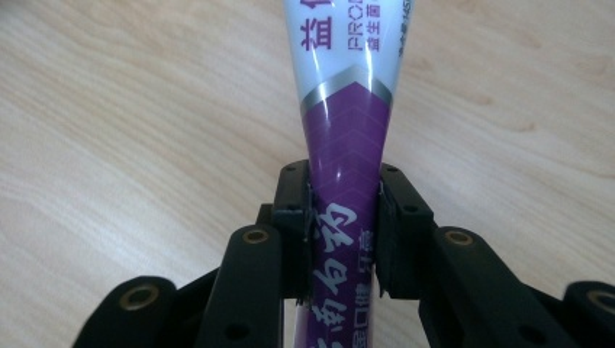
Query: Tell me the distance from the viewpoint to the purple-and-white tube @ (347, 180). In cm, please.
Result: 8.4 cm.
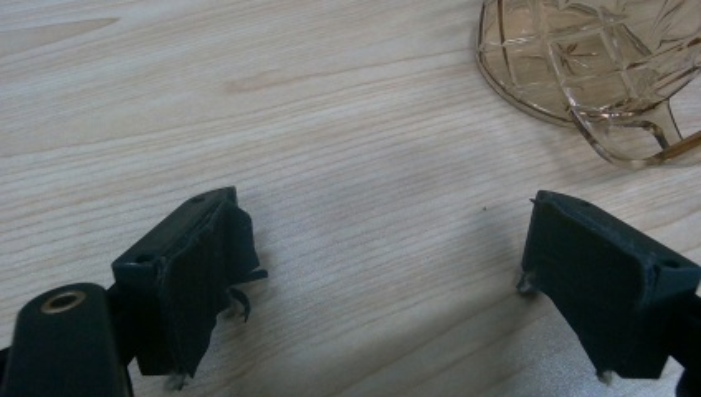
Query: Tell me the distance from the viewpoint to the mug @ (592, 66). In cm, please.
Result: 13.3 cm.
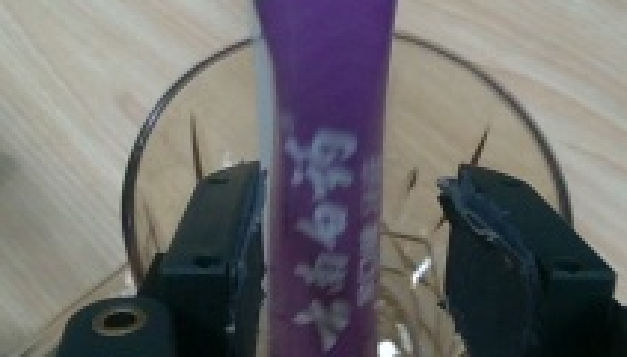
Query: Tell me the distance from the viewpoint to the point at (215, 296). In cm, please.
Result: 7.4 cm.
